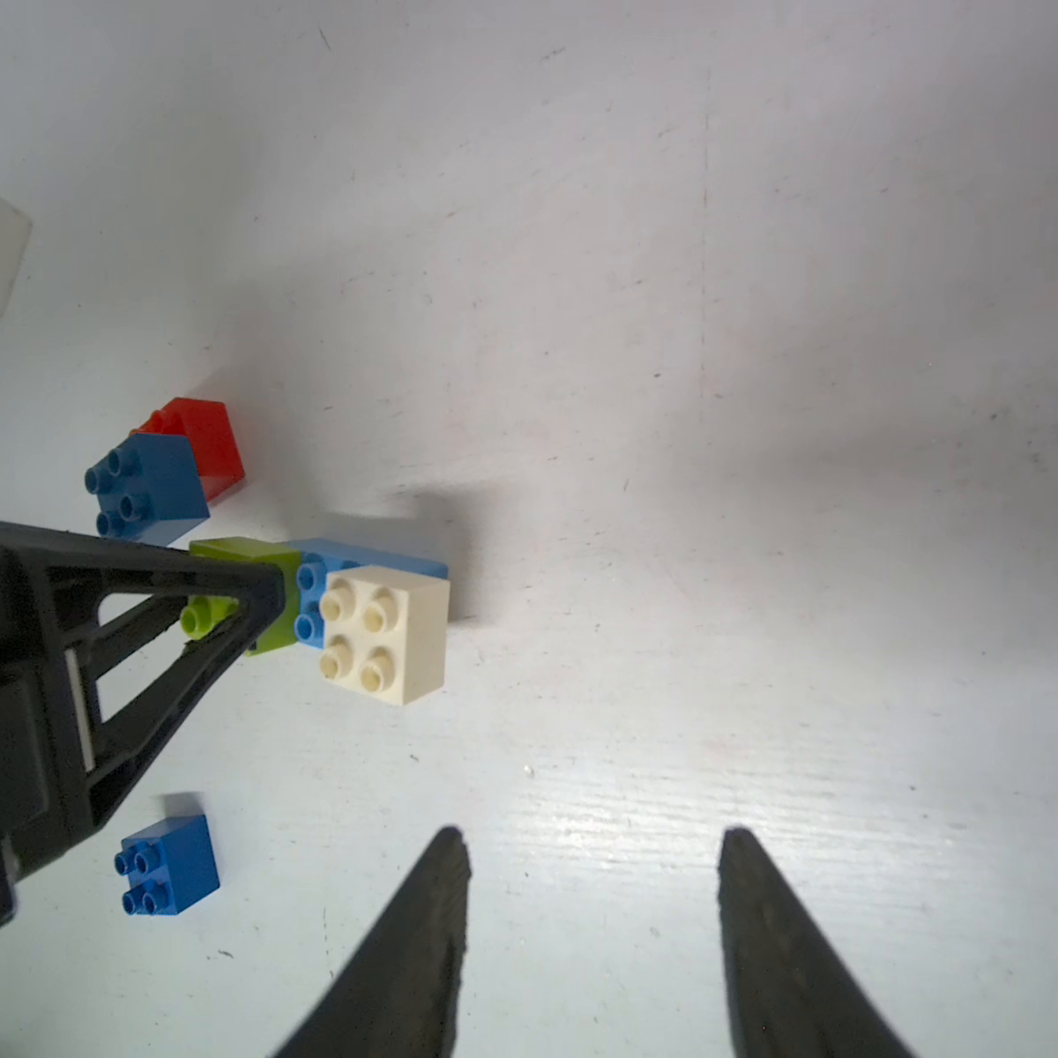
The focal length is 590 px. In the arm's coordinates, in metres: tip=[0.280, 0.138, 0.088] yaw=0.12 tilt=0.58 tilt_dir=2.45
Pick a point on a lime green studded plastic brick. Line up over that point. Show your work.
Lime green studded plastic brick: at (205, 611)
Where the gripper would land: (699, 700)
Offset right in the image: about -0.143 m
Offset up in the image: about 0.020 m
Image right, in the arm's axes = (cos(yaw), sin(yaw)) = (cos(0.12), sin(0.12)) = (0.993, 0.120)
Image up, in the arm's axes = (-sin(yaw), cos(yaw)) = (-0.120, 0.993)
Move = offset right * image right + offset up * image up = -0.143 * (0.993, 0.120) + 0.020 * (-0.120, 0.993) = (-0.144, 0.003) m
Goal = tip + move = (0.280, 0.138) + (-0.144, 0.003) = (0.136, 0.141) m
Length of the move = sqrt((-0.144)^2 + 0.003^2) = 0.144 m
Lined up before moving (within 0.02 m)? 0.144 >= 0.02, so no
